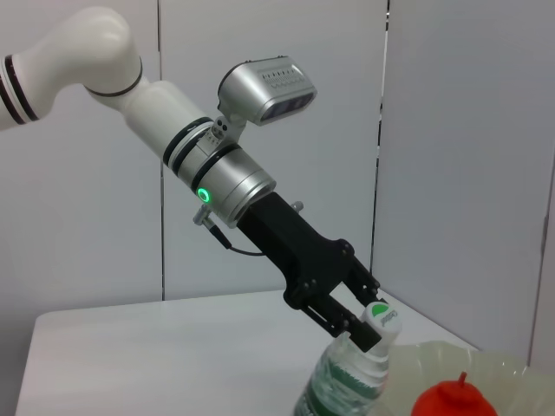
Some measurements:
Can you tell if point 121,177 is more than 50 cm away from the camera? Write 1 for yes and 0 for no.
1
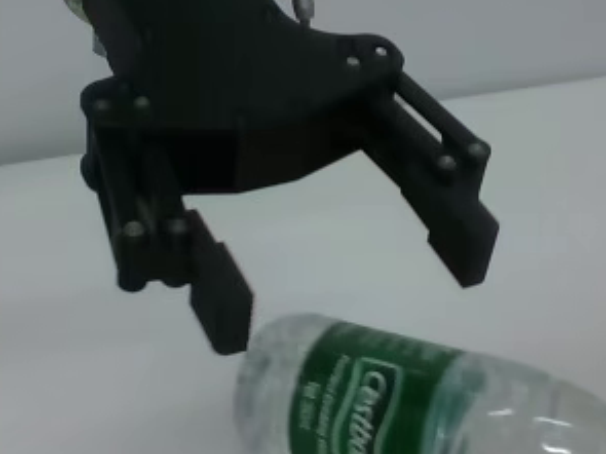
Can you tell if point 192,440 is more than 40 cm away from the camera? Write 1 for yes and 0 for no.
1
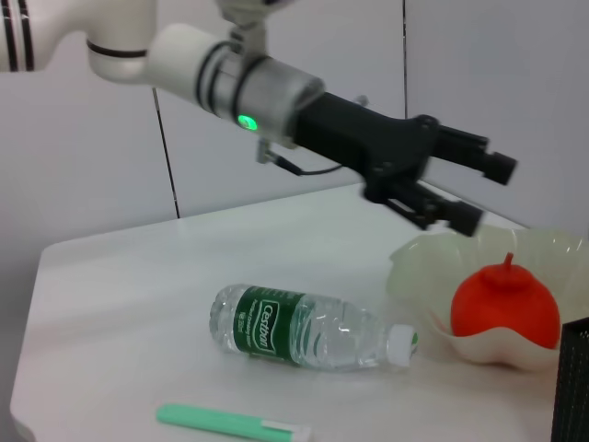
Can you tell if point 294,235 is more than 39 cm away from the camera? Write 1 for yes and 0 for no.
1
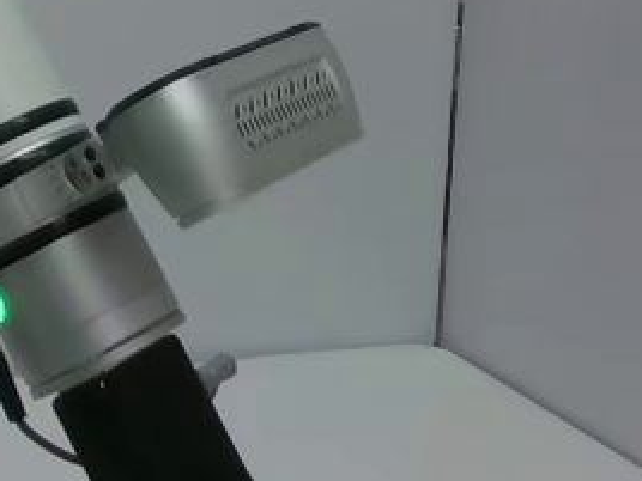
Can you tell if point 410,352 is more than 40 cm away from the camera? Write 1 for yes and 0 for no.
1
